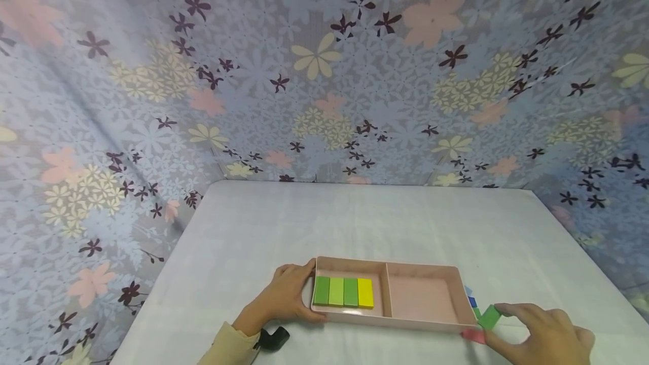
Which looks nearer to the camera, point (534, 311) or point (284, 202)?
point (534, 311)

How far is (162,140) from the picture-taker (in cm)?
59.2

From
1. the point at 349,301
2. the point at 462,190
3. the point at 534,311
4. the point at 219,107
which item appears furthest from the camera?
the point at 462,190

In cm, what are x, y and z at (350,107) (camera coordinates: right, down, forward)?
(7.3, -18.0, 53.7)

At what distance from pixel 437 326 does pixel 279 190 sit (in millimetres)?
537

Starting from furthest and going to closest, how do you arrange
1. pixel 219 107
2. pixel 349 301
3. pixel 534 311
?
pixel 219 107
pixel 349 301
pixel 534 311

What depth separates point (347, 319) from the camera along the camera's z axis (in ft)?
1.479

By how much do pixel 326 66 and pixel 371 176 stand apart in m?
0.389

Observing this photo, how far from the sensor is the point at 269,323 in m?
0.470

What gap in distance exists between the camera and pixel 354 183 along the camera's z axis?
785 mm

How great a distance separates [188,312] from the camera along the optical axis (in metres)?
0.497

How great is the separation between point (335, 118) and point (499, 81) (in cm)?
33.2

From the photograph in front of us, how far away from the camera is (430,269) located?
0.521 m

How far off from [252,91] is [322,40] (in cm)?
18.1

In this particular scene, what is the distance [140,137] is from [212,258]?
343mm

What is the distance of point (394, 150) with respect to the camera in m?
0.643

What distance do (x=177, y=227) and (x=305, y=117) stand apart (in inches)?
19.93

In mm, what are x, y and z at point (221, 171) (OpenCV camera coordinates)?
(-300, -37, 768)

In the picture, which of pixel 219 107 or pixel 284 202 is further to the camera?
pixel 284 202

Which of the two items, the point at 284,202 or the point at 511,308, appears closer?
the point at 511,308

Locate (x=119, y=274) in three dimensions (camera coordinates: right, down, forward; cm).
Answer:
(-40.6, 21.1, 50.4)

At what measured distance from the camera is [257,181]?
801 millimetres

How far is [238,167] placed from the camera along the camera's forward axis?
749mm
